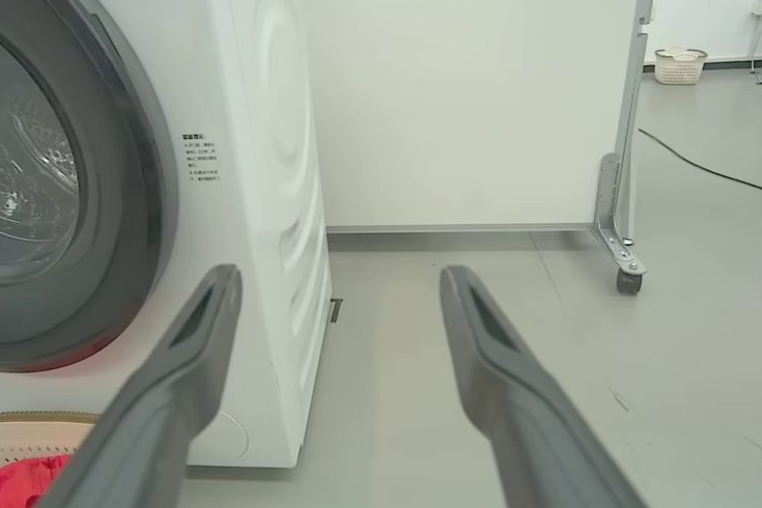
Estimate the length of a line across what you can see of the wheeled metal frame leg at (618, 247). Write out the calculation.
Real span ≈ 24.9 cm
Edge pixels: (600, 168), (629, 292)
Span in pixels = sqrt((629 - 600)^2 + (292 - 168)^2) = 127 px
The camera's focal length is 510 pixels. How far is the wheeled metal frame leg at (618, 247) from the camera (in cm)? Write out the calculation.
Distance from the camera = focal length * real span / span in pixels = 510 * 24.9 / 127 = 100.0 cm
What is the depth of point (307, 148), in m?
0.76
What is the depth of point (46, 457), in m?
0.59
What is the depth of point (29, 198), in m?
0.53
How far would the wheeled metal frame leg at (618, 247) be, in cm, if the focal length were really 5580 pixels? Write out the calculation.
Distance from the camera = focal length * real span / span in pixels = 5580 * 24.9 / 127 = 1094.0 cm
